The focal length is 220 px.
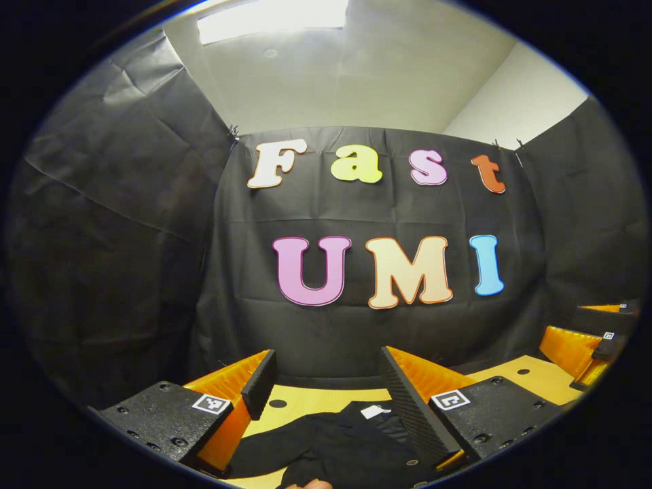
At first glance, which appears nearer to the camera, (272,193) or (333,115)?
(272,193)

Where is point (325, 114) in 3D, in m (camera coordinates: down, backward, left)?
(-1.747, -2.120, 0.003)

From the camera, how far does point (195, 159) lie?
0.74m

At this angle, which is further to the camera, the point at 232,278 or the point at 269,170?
the point at 269,170

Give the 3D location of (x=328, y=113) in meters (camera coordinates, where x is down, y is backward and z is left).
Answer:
(-1.753, -2.095, -0.029)

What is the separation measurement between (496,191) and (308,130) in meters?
1.07

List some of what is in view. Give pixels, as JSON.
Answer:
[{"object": "black garment", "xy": [339, 442]}, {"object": "table", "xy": [530, 375]}, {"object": "white neck label", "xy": [375, 411]}]

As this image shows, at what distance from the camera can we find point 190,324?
710 mm

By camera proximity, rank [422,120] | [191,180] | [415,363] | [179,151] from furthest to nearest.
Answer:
[422,120], [191,180], [179,151], [415,363]

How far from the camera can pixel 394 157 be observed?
36.23 inches

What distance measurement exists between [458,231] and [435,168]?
370 millimetres

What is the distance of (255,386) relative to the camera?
0.298 feet

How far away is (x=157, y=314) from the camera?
1.722ft

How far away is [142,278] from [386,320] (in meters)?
0.85

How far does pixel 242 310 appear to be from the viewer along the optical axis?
80.9cm

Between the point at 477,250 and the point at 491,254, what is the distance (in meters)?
0.08

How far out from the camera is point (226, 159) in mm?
1043

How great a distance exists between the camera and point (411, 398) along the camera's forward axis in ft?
0.23
